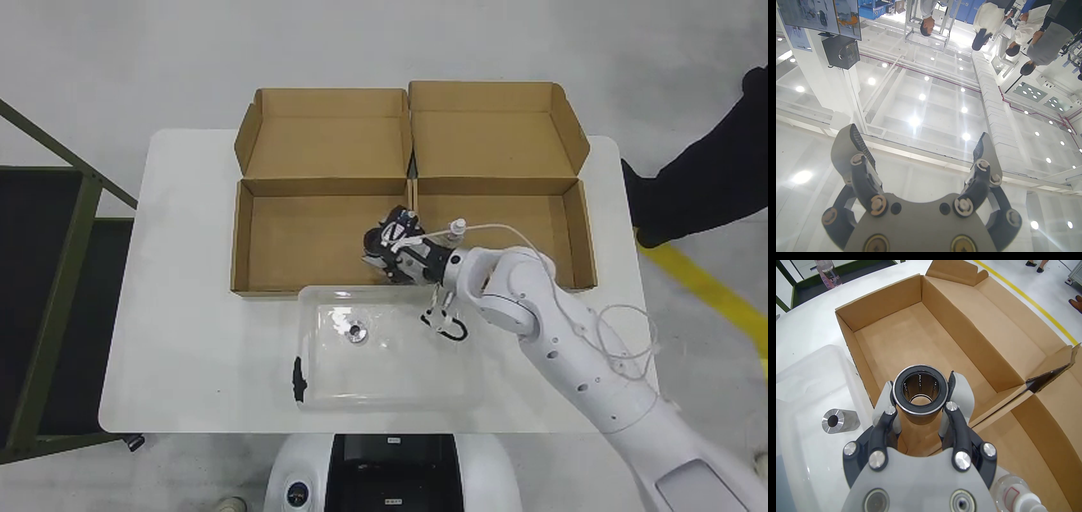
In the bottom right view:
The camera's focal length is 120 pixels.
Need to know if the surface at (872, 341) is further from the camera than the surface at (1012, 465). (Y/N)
Y
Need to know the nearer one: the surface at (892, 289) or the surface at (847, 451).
surface at (847, 451)
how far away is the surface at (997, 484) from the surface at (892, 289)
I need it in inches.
14.7
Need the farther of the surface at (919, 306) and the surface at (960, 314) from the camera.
surface at (919, 306)
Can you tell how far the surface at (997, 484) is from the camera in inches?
4.2
